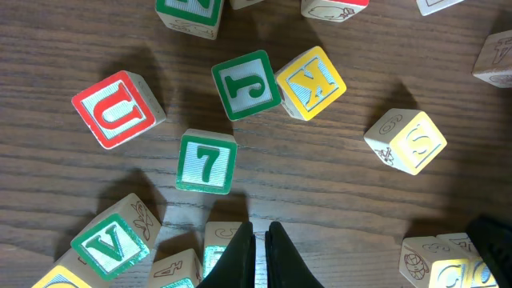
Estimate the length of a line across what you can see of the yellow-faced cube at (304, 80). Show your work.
Actual size: about 3.1 cm
Edges: (292, 61), (323, 108)
Size in pixels = sqrt((323 - 292)^2 + (108 - 61)^2) = 56 px
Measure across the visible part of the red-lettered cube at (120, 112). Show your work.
Actual size: about 3.1 cm
Edges: (102, 80), (134, 136)
Size in pixels = sqrt((134 - 102)^2 + (136 - 80)^2) = 64 px
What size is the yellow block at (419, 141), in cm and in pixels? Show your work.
Actual size: about 3.0 cm
Edges: (401, 159), (435, 126)
Size in pixels = sqrt((435 - 401)^2 + (159 - 126)^2) = 47 px
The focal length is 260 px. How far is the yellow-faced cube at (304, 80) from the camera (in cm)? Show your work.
Depth = focal length * actual size / size in pixels = 260 * 3.1 / 56 = 14.4 cm
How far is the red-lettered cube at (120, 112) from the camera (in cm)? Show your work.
Depth = focal length * actual size / size in pixels = 260 * 3.1 / 64 = 12.6 cm
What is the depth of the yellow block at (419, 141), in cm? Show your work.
Depth = focal length * actual size / size in pixels = 260 * 3.0 / 47 = 16.6 cm
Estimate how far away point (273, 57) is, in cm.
16.6
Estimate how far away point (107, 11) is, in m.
0.147
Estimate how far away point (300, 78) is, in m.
0.140
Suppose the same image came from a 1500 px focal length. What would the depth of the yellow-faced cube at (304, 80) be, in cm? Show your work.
Depth = focal length * actual size / size in pixels = 1500 * 3.1 / 56 = 83.0 cm
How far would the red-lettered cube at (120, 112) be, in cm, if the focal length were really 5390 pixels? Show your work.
Depth = focal length * actual size / size in pixels = 5390 * 3.1 / 64 = 261.1 cm
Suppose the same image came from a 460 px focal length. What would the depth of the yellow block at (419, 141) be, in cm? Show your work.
Depth = focal length * actual size / size in pixels = 460 * 3.0 / 47 = 29.4 cm
